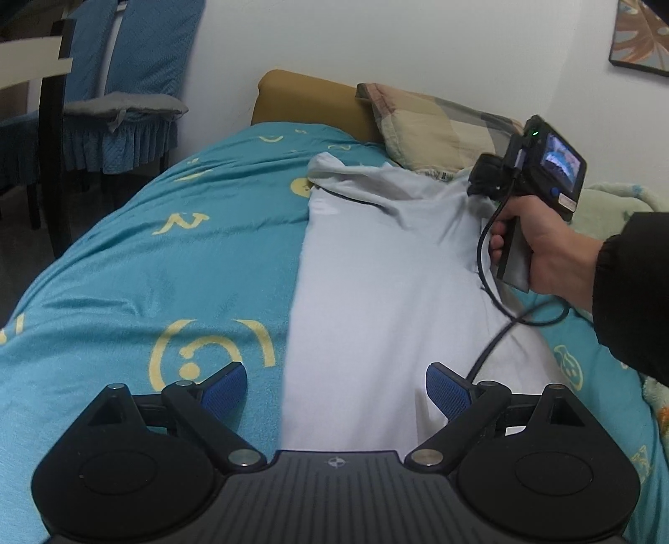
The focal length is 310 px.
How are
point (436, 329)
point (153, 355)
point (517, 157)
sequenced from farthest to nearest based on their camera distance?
1. point (517, 157)
2. point (436, 329)
3. point (153, 355)

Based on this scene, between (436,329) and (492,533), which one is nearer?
(492,533)

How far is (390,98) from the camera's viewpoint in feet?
2.565

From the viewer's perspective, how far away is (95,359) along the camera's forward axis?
0.443ft

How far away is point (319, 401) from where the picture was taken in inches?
6.08

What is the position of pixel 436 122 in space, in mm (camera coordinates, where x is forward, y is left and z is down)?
(793, -294, -503)

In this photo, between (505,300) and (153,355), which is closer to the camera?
(153,355)

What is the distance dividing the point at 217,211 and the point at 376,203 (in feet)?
0.616

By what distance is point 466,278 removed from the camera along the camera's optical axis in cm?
30.5

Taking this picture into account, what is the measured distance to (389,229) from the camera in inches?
13.21

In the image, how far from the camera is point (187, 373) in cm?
15.2

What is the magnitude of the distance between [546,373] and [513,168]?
202 mm

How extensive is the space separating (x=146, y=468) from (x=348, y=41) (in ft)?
3.959

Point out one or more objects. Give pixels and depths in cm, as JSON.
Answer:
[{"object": "teal bed", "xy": [167, 260], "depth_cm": 21.9}]

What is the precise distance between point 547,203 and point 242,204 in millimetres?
334

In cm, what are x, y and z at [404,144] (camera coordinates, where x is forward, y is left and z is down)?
(75.8, -18.1, -39.6)

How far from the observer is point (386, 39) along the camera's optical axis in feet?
2.711

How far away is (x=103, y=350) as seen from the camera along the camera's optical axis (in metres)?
0.141
